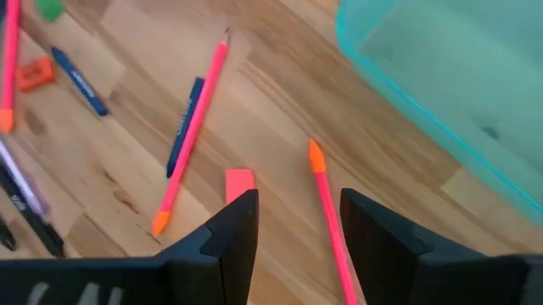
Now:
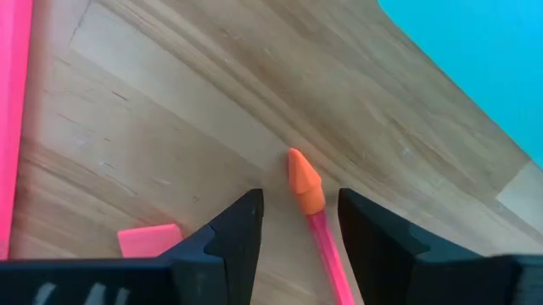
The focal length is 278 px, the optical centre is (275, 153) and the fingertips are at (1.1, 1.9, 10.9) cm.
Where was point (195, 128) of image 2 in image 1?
[270, 128]
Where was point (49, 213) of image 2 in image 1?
[201, 159]
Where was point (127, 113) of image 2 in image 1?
[243, 118]
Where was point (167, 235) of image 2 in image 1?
[246, 176]
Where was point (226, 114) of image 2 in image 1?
[285, 122]
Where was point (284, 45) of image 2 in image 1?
[314, 91]
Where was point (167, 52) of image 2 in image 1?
[264, 94]
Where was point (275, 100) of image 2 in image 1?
[307, 117]
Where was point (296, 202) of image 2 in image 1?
[310, 167]
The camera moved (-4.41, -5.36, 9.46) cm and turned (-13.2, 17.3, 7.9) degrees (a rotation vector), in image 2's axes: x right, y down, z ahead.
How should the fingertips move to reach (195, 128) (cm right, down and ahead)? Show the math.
In image 1: (270, 128)
Lens distortion: small
With the camera's turn undone = (270, 128) rotated by (13.2, -17.3, -7.9) degrees = (172, 64)
Disparity in y = 64 - 128 = -64 px
Pixels from centre = 64 - 153 = -89 px
Depth = (focal length * move down - pixels from centre * move ahead) / disparity = (278 * (-5.36) - (-89) * 9.46) / (-64) = (-1490.08 - (-841.94)) / (-64) = -648.14 / (-64) = 10.1 cm
Right of the camera = (x - centre x) * depth / focal length = (195 - 275) * 10.1 / 278 = -2.9 cm
Down from the camera = (y - centre y) * depth / focal length = (128 - 153) * 10.1 / 278 = -0.9 cm
Offset = (right, down, depth) - fingertips = (-2.9, -0.9, 10.1) - (1.1, 1.9, 10.9) = (-4.0, -2.8, -0.8) cm
Between the fingers? no
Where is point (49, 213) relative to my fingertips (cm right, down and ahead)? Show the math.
In image 1: (201, 159)
Lens distortion: small
With the camera's turn undone = (201, 159) rotated by (13.2, -17.3, -7.9) degrees = (94, 108)
Disparity in y = 108 - 213 = -105 px
Pixels from centre = 108 - 153 = -45 px
Depth = (focal length * move down - pixels from centre * move ahead) / disparity = (278 * (-5.36) - (-45) * 9.46) / (-105) = (-1490.08 - (-425.7)) / (-105) = -1064.38 / (-105) = 10.1 cm
Right of the camera ~ -8.4 cm
Down from the camera ~ 2.2 cm
Offset = (right, down, depth) - fingertips = (-8.4, 2.2, 10.1) - (1.1, 1.9, 10.9) = (-9.5, 0.3, -0.8) cm
Between the fingers? no
